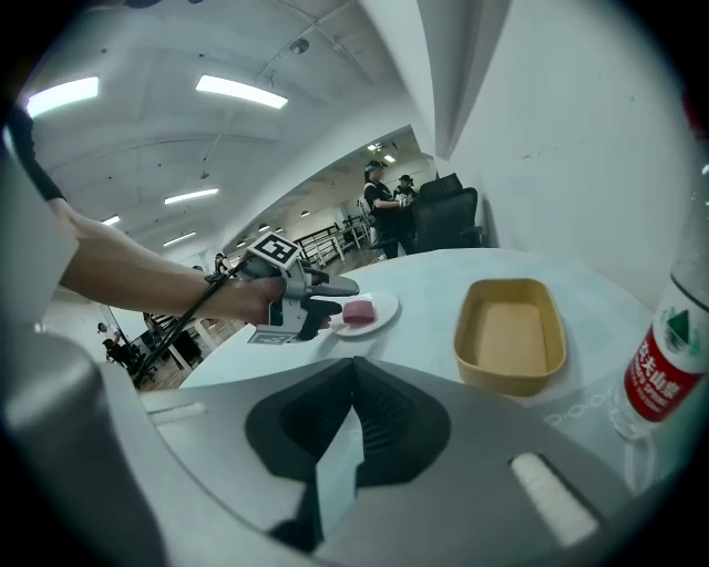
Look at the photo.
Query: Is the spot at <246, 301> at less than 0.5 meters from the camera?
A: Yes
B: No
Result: A
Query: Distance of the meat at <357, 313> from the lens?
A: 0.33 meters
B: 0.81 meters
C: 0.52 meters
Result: A
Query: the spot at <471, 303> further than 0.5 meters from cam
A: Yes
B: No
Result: B
